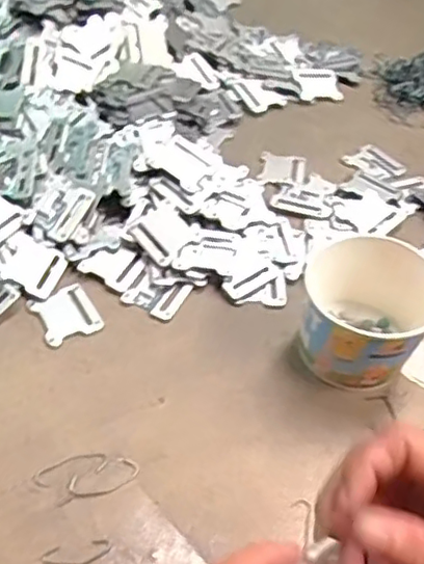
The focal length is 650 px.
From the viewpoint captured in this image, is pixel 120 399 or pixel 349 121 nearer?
pixel 120 399

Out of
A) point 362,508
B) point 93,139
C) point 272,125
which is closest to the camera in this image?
point 362,508

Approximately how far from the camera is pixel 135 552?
0.371 metres

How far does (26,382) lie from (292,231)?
25.9cm

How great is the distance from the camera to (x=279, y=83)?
2.342ft

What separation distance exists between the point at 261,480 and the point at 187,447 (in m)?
0.053

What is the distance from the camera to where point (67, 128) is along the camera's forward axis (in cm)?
57.5

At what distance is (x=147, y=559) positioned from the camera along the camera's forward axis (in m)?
0.369

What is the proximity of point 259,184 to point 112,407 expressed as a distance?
26.7 centimetres

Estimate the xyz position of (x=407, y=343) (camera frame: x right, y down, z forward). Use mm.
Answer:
(125, 40, 414)

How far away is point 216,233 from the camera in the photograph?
537mm

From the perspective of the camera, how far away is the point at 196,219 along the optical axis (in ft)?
1.785

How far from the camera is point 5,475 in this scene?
398 mm

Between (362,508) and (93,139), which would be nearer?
(362,508)

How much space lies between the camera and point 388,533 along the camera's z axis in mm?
244

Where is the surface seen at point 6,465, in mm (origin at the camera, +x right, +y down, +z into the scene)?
(-132, 118, 404)

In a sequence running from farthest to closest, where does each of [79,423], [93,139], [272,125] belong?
[272,125]
[93,139]
[79,423]

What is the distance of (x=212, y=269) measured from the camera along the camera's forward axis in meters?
0.520

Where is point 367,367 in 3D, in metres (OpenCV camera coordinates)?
(0.106, 0.058, 0.440)

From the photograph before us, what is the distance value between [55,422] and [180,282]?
152 millimetres

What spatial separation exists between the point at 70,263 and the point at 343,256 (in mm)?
214

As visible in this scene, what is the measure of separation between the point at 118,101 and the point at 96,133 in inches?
1.72
